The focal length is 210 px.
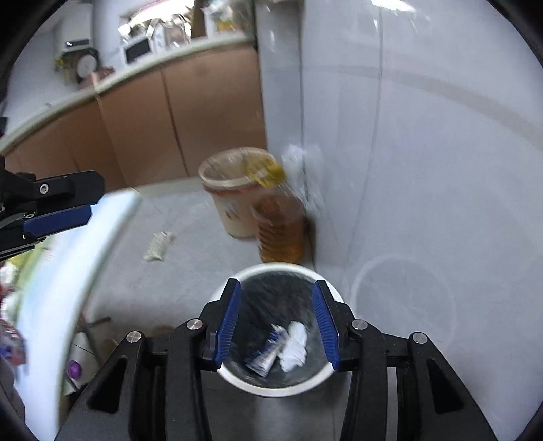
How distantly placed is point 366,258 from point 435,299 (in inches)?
5.66

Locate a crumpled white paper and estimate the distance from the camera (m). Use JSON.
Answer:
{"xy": [295, 345], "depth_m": 0.436}

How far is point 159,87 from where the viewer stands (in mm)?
693

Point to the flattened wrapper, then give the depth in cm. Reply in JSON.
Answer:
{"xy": [159, 244], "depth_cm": 83.6}

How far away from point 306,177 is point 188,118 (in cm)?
63.2

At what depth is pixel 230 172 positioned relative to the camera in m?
0.804

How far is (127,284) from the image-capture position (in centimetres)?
68.5

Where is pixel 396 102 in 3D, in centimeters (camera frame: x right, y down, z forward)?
(10.6, -11.3, 13.6)

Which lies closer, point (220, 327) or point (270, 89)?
point (220, 327)

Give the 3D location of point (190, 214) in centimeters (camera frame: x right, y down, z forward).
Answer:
(-42.5, -7.9, 97.2)

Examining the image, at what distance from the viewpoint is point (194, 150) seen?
954 millimetres

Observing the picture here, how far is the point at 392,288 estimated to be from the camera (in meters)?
0.185

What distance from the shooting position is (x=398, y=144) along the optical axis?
5.98 inches

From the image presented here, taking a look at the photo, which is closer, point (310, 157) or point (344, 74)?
point (344, 74)

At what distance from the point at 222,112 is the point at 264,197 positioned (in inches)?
20.64

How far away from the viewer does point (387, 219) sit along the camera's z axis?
7.65 inches

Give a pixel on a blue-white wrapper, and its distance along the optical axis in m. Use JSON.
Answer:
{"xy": [267, 353], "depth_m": 0.412}

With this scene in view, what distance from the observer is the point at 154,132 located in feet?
2.794

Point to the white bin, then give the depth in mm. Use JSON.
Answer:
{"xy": [237, 379], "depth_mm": 249}

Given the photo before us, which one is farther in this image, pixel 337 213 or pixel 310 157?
pixel 310 157

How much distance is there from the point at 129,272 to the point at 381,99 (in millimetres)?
982
